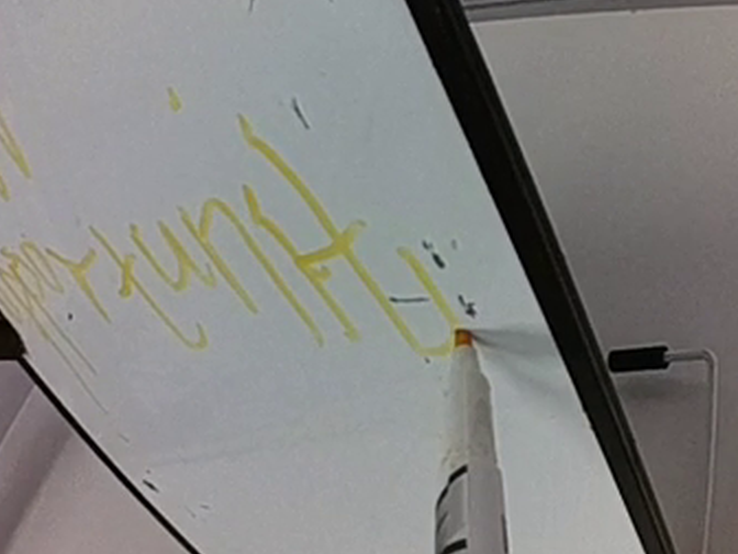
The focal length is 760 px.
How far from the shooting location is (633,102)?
0.426 metres

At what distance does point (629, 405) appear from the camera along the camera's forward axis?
0.324 meters

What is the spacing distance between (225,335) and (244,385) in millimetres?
18

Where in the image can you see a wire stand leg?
(710, 429)

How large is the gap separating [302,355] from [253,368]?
0.020m

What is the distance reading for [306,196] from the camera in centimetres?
13.3

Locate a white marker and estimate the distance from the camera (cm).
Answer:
[471, 464], 11.1 cm

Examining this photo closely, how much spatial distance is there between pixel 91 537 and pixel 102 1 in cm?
49.5

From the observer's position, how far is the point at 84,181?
0.164m

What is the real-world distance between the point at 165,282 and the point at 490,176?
0.304ft

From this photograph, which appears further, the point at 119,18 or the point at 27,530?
the point at 27,530

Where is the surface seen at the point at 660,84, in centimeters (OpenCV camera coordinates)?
(17.4, -11.5, 42.0)

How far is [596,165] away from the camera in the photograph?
1.370ft

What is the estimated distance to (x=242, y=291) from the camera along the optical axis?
16.2 centimetres

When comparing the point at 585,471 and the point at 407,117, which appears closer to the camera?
the point at 407,117

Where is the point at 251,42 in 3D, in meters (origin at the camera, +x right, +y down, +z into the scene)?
(-0.019, -0.037, 0.117)

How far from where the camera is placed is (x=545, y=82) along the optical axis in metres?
0.489

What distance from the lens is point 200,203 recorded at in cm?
14.9

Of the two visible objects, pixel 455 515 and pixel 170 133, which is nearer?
pixel 455 515
